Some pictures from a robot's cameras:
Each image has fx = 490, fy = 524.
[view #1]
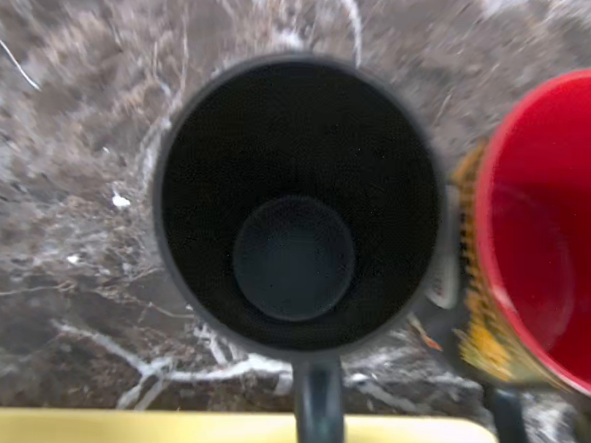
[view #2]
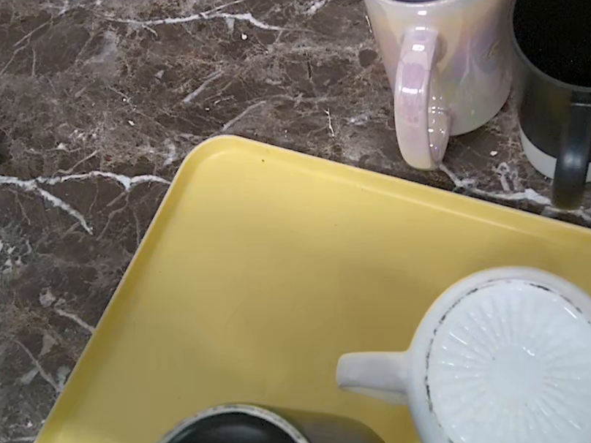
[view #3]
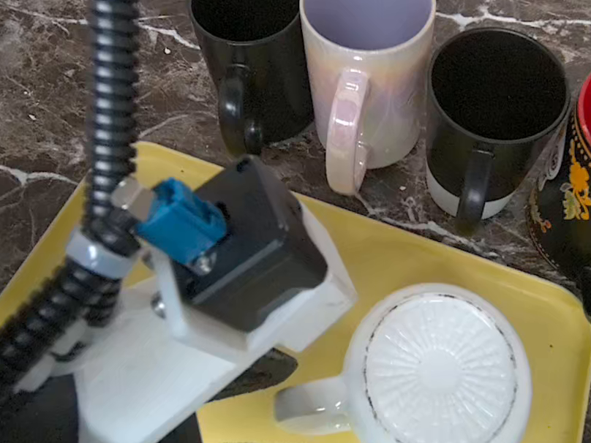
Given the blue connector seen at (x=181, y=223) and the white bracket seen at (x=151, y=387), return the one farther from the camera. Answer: It would be the white bracket.
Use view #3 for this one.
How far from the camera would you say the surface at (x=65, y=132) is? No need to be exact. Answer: Maybe 45cm.
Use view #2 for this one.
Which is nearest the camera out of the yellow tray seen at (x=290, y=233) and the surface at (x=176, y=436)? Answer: It's the surface at (x=176, y=436).
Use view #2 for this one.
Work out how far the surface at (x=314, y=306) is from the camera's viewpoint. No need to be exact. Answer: About 33cm.
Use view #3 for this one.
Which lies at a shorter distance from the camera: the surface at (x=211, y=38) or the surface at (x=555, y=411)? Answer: That would be the surface at (x=555, y=411).
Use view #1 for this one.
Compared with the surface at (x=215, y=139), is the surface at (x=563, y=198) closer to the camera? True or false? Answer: false
